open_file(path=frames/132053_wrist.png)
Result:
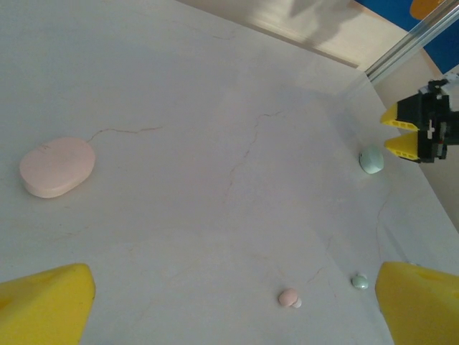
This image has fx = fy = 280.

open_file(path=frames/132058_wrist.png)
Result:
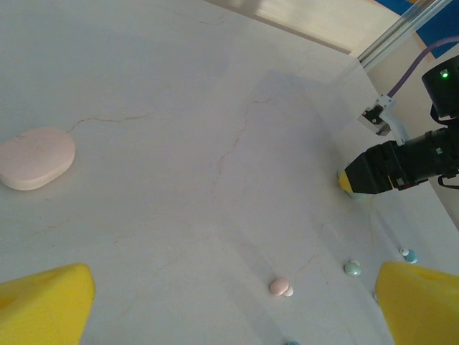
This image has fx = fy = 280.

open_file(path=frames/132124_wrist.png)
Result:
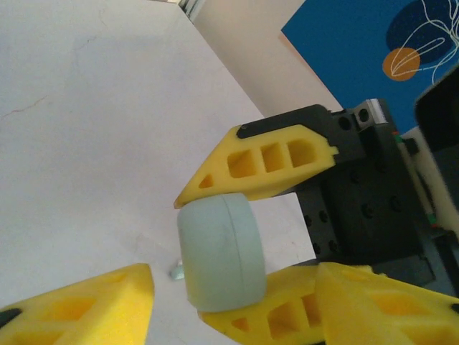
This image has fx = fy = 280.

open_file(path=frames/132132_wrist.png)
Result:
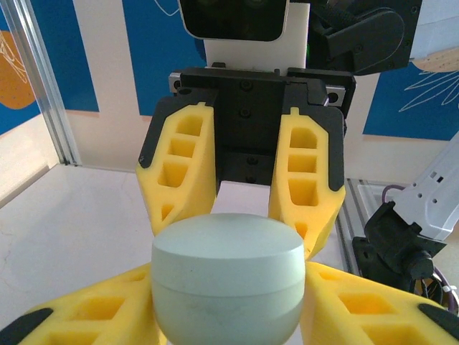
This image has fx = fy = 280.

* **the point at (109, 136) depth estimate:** 30 in
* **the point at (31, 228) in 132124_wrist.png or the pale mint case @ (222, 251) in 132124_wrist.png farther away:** the point at (31, 228) in 132124_wrist.png
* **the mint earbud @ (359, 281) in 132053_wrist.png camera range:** 15 in
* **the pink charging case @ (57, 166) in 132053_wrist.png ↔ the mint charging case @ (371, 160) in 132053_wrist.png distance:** 20 in
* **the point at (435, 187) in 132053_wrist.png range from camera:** 28 in
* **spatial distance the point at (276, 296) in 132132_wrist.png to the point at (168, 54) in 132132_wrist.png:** 25 in
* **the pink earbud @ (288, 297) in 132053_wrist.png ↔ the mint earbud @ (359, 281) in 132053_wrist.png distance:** 5 in
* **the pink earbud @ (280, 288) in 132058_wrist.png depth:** 12 in
